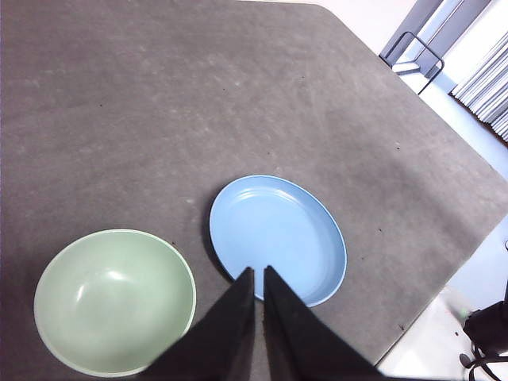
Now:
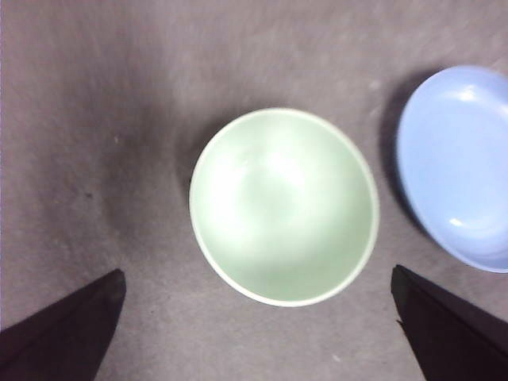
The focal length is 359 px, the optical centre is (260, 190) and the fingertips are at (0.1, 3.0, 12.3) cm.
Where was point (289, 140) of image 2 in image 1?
[120, 252]
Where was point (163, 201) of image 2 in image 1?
[18, 331]
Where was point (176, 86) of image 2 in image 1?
[22, 236]
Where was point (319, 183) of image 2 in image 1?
[154, 280]
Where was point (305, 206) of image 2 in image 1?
[146, 301]
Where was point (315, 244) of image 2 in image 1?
[159, 327]
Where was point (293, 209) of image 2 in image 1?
[135, 306]
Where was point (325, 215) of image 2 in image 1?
[163, 302]
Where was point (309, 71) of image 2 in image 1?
[136, 203]
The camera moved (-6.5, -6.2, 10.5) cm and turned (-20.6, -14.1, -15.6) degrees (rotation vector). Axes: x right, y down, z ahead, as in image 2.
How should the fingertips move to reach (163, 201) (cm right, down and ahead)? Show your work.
Match in image 1: (18, 331)
Lens distortion: small
Corrected for the turn = (18, 331) rotated by (20.6, 14.1, 15.6) degrees = (129, 141)
Shift in y = 141 - 201 = -60 px
Pixels from centre = 141 - 190 = -49 px
Depth = (focal length * move down - pixels from centre * move ahead) / shift = (359 * (-6.2) - (-49) * 10.5) / (-60) = (-2225.8 - (-514.5)) / (-60) = -1711.3 / (-60) = 28.5 cm
Right of the camera = (x - centre x) * depth / focal length = (163 - 260) * 28.5 / 359 = -7.7 cm
Down from the camera = (y - centre y) * depth / focal length = (201 - 190) * 28.5 / 359 = 0.9 cm
Offset = (right, down, depth) - fingertips = (-7.7, 0.9, 28.5) - (0.1, 3.0, 12.3) = (-7.8, -2.1, 16.2) cm
Between the fingers? no
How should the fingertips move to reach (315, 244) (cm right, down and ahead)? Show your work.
Match in image 1: (159, 327)
Lens distortion: small
Corrected for the turn = (159, 327) rotated by (20.6, 14.1, 15.6) degrees = (240, 173)
Shift in x = 240 - 315 = -75 px
Pixels from centre = 240 - 260 = -20 px
Depth = (focal length * move right - pixels from centre * move ahead) / shift = (359 * (-6.5) - (-20) * 10.5) / (-75) = (-2333.5 - (-210)) / (-75) = -2123.5 / (-75) = 28.3 cm
Right of the camera = (x - centre x) * depth / focal length = (315 - 260) * 28.3 / 359 = 4.3 cm
Down from the camera = (y - centre y) * depth / focal length = (244 - 190) * 28.3 / 359 = 4.3 cm
Offset = (right, down, depth) - fingertips = (4.3, 4.3, 28.3) - (0.1, 3.0, 12.3) = (4.2, 1.3, 16.0) cm
Between the fingers? no
